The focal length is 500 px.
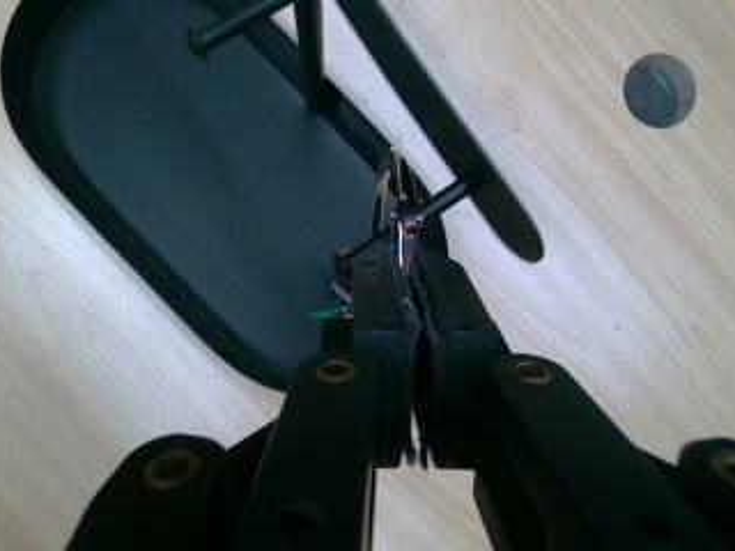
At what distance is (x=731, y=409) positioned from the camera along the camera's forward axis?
1.098 feet

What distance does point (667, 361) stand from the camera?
1.087ft

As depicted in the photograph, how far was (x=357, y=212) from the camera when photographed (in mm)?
316

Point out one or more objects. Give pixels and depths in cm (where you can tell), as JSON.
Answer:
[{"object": "ring", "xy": [398, 193]}, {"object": "grey round cap", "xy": [660, 88], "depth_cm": 33.3}]

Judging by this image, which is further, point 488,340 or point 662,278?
point 662,278

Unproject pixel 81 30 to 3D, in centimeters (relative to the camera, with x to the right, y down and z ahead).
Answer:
(-17.7, -15.1, 30.5)

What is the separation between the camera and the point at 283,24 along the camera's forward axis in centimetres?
31.1

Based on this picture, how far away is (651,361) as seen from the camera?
331 millimetres

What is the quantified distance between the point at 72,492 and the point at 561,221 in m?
0.353

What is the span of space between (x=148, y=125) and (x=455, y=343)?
293 millimetres

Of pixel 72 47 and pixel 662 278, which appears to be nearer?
pixel 72 47

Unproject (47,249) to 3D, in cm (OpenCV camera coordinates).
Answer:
(-19.7, -1.6, 30.3)

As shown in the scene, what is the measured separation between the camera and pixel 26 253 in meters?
0.303

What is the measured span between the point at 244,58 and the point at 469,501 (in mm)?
316

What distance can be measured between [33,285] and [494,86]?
317mm

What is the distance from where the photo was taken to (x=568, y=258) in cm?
32.7

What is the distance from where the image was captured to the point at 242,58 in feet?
1.018

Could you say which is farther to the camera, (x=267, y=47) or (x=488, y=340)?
(x=267, y=47)
